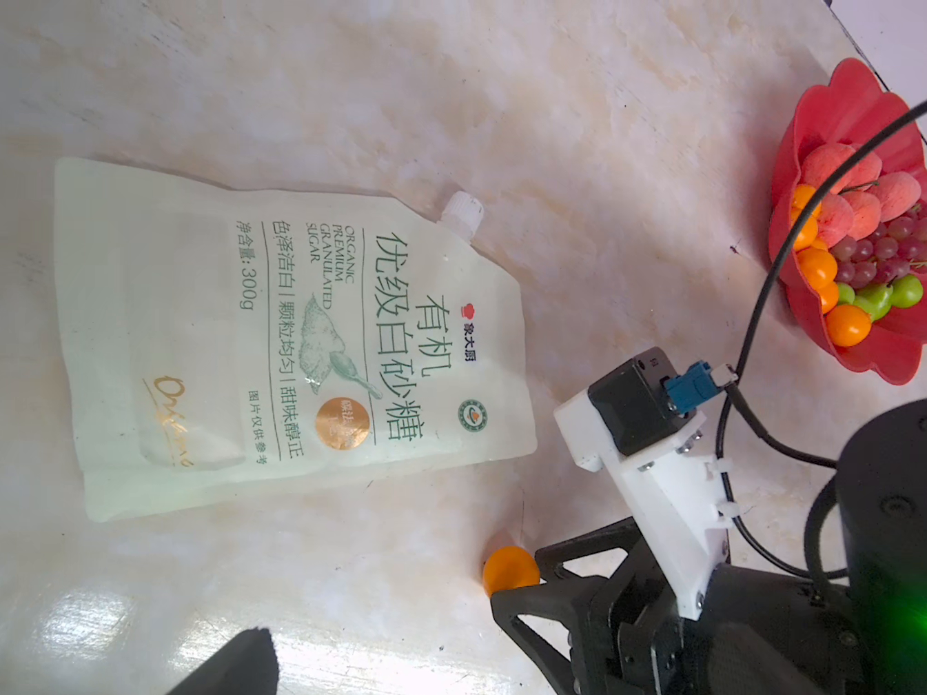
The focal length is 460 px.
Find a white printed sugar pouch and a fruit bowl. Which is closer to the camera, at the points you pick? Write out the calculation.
White printed sugar pouch: at (291, 337), depth ≈ 21.7 cm
Fruit bowl: at (843, 110), depth ≈ 40.6 cm
Compare the depths: 21.7 < 40.6
Closer: white printed sugar pouch
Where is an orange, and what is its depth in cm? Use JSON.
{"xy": [848, 320], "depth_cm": 37.8}
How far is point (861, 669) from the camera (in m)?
0.144
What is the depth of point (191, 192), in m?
0.197
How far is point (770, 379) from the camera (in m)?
0.396
